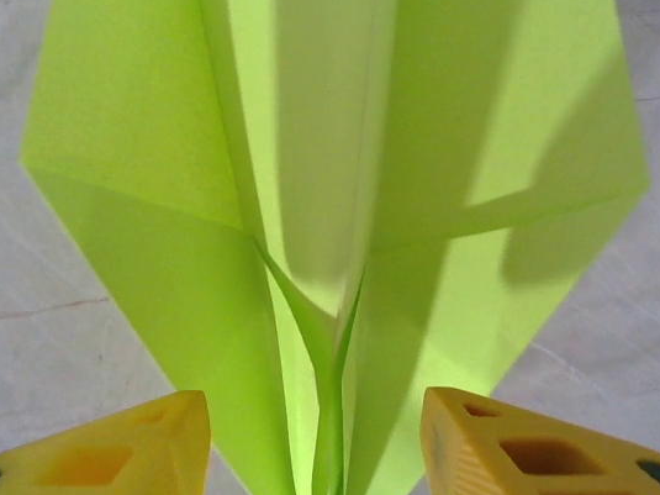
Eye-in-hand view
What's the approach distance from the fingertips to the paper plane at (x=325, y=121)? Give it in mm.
About 34 millimeters, forward only.
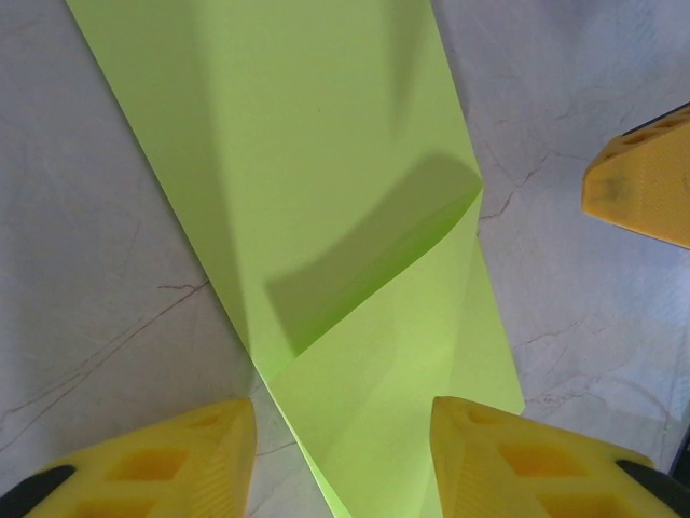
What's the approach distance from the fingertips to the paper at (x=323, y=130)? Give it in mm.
About 47 millimeters, forward only.
